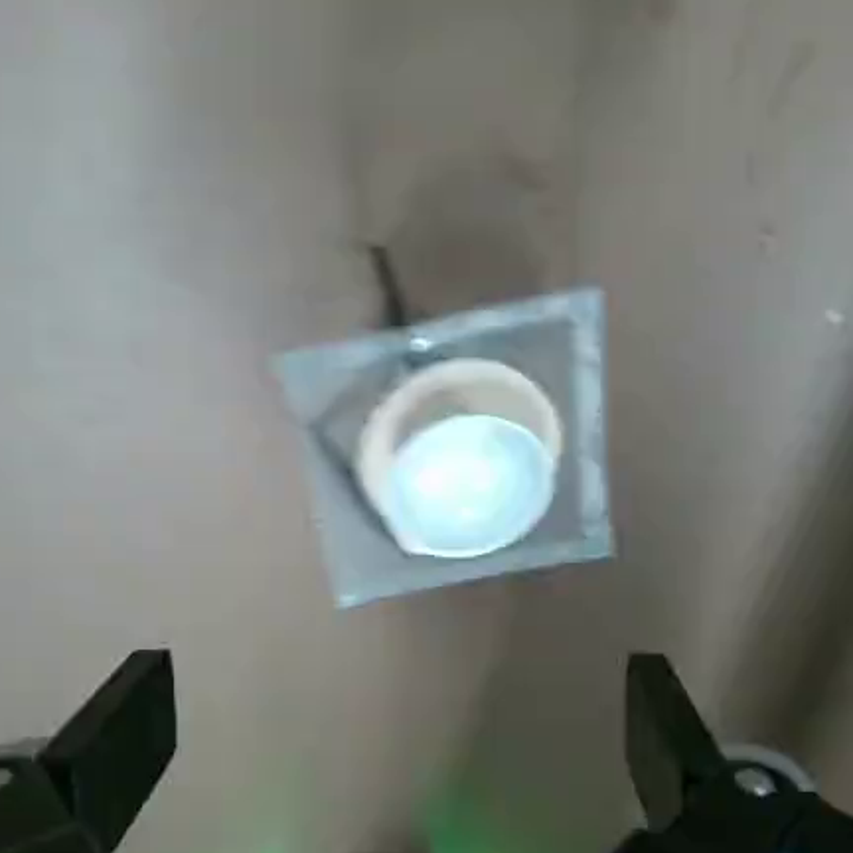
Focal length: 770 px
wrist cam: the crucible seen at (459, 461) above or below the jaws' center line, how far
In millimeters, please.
Target offset 13 mm up.

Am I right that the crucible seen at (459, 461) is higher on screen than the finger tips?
Yes.

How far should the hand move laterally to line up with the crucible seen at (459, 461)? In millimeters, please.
Should be 11 mm to the right.

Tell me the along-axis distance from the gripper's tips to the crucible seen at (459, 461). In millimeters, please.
The crucible seen at (459, 461) is 155 mm ahead.

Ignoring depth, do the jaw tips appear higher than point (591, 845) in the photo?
Yes.

